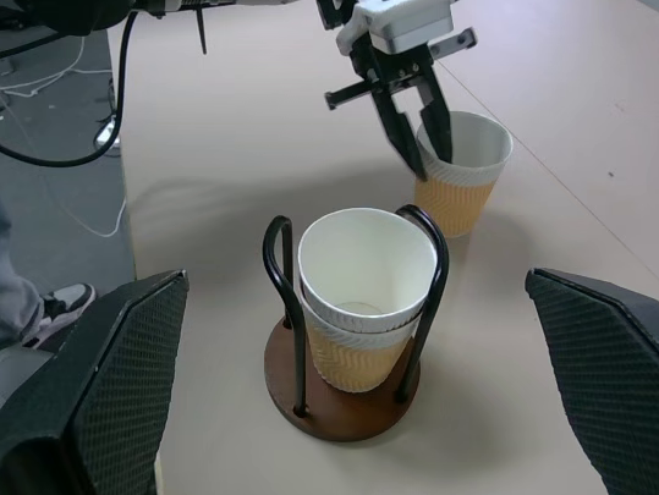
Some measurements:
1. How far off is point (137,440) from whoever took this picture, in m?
0.074 metres
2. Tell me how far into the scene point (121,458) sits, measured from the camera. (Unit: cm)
6.8 centimetres
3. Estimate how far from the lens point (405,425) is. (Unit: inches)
12.1 inches
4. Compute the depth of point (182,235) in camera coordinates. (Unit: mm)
399 millimetres
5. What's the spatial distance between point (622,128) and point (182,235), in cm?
46.8 centimetres
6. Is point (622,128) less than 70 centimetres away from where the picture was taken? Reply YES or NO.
YES
